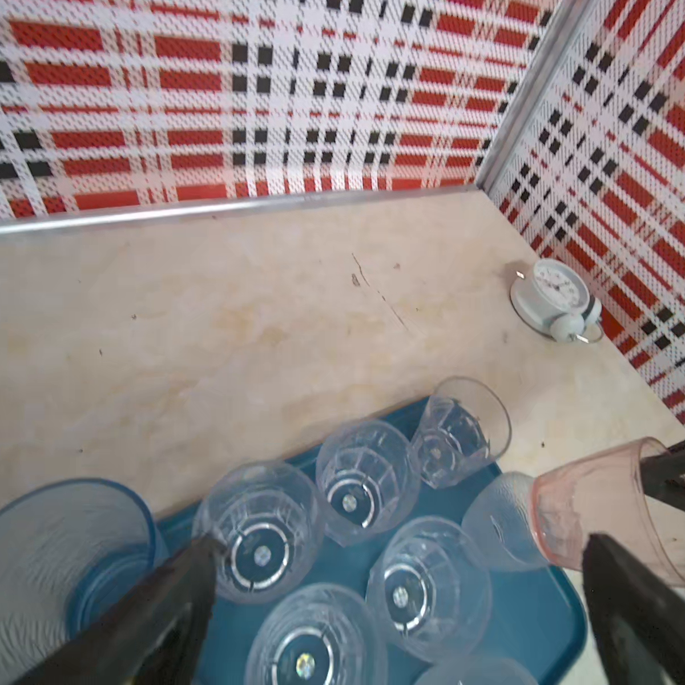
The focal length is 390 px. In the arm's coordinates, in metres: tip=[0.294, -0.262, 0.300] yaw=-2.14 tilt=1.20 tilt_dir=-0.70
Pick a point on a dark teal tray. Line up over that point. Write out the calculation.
Dark teal tray: at (538, 617)
Spot straight below the gripper: (290, 651)
Offset right in the image ≈ 0.230 m
Offset up in the image ≈ 0.028 m
Image right, in the arm's axes = (cos(yaw), sin(yaw)) = (cos(-2.14), sin(-2.14)) = (-0.539, -0.842)
Image up, in the arm's axes = (-sin(yaw), cos(yaw)) = (0.842, -0.539)
Move = offset right * image right + offset up * image up = 0.230 * (-0.539, -0.842) + 0.028 * (0.842, -0.539) = (-0.100, -0.209) m
Goal = tip + move = (0.294, -0.262) + (-0.100, -0.209) = (0.194, -0.471) m
Distance to move = sqrt((-0.100)^2 + (-0.209)^2) = 0.232 m
Lined up before moving (within 0.02 m)? 0.232 >= 0.02, so no
